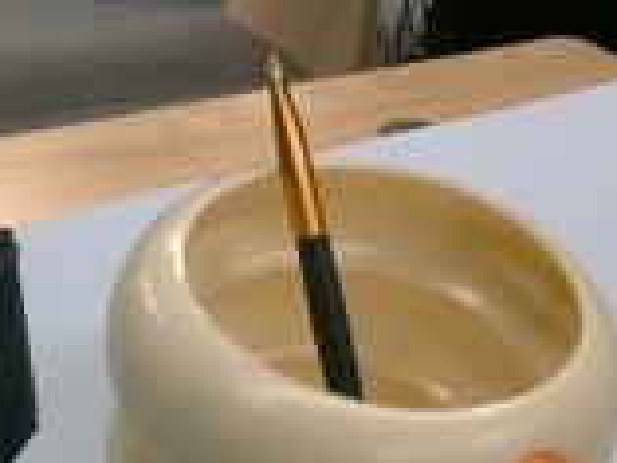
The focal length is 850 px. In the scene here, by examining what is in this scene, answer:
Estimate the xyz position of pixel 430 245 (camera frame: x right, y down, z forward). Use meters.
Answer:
(0.030, 0.003, 0.203)

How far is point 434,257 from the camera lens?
0.204 m

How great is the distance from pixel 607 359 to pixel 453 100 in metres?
0.386

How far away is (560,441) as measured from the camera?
0.452 ft

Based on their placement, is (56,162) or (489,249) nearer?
(489,249)

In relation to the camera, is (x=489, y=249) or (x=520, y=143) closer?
(x=489, y=249)

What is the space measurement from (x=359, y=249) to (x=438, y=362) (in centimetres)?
3.6

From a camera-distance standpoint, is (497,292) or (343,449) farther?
(497,292)

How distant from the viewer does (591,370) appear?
0.491ft

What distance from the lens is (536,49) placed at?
0.620 meters

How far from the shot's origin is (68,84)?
1916mm

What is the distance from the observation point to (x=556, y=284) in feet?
0.578

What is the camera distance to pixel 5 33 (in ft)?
6.912

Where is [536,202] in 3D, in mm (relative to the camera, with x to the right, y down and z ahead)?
(108, -14, 396)

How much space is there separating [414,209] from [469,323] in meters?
0.032

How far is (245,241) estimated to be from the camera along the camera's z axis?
18.8 cm

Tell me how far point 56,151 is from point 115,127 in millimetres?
38

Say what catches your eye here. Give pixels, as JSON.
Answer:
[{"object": "thin brush", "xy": [308, 229]}]
